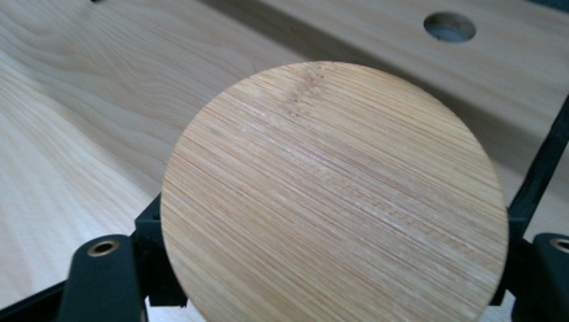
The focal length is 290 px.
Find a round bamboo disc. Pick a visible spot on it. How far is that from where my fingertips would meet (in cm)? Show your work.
Where the fingertips would meet: pixel (307, 177), depth ≈ 11.2 cm
Round bamboo disc: pixel (336, 195), depth ≈ 6.7 cm
Ahead = object depth − fingertip depth = 6.7 − 11.2 = -4.5 cm
Right of the fingertips ≈ 0.3 cm
Down from the fingertips ≈ 0.1 cm
Total distance = √(ahead² + right² + down²) = √((-4.5)² + 0.3² + 0.1²) = 4.5 cm
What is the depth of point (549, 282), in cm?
6.0
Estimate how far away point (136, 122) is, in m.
0.298
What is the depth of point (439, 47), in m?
0.341
